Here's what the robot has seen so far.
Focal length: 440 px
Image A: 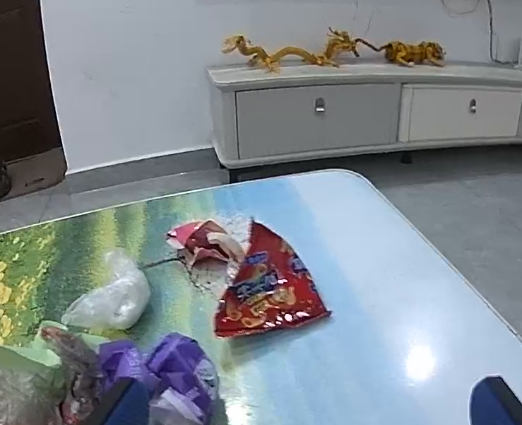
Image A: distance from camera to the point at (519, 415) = 0.075 meters
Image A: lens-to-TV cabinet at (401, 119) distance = 1.483 meters
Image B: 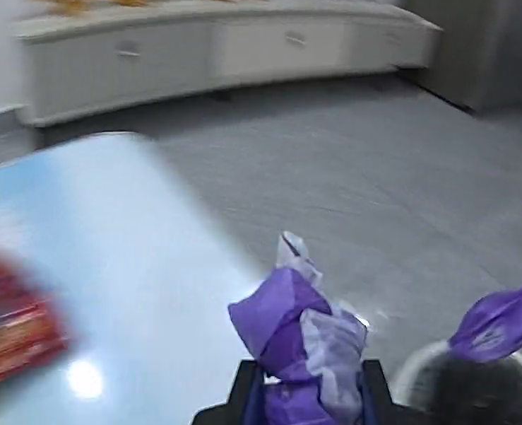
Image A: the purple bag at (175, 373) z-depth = 0.220 meters
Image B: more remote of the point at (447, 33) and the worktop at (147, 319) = the point at (447, 33)
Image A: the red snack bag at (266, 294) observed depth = 0.303 meters
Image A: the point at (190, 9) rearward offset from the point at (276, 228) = 1.019 meters
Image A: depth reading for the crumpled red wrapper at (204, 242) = 0.361 meters
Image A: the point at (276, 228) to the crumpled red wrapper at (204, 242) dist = 0.082 meters
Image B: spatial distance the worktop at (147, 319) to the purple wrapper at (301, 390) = 0.163 meters
